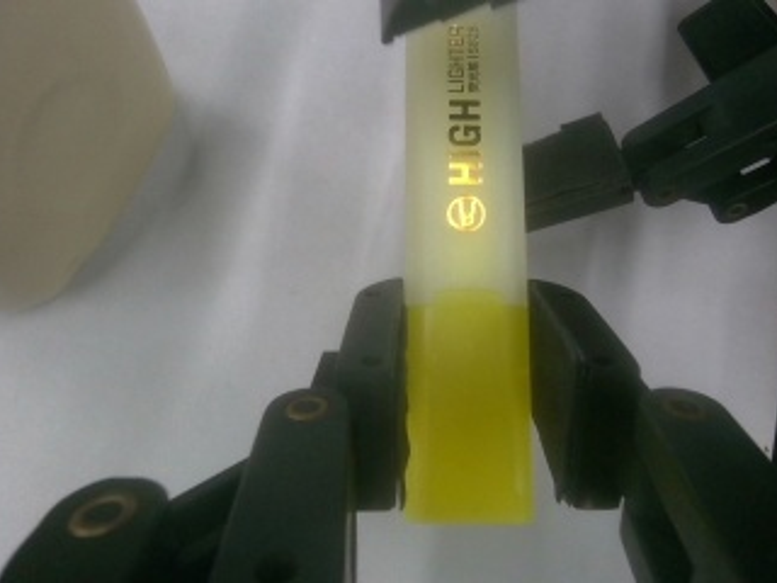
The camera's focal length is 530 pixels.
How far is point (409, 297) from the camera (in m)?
0.087
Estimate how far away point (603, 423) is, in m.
0.072
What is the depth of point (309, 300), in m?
0.153
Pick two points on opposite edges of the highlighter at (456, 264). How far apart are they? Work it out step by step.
True span ≈ 2.0 cm
Edge pixels: (406, 264), (525, 264)
Span in pixels = 525 - 406 = 119 px
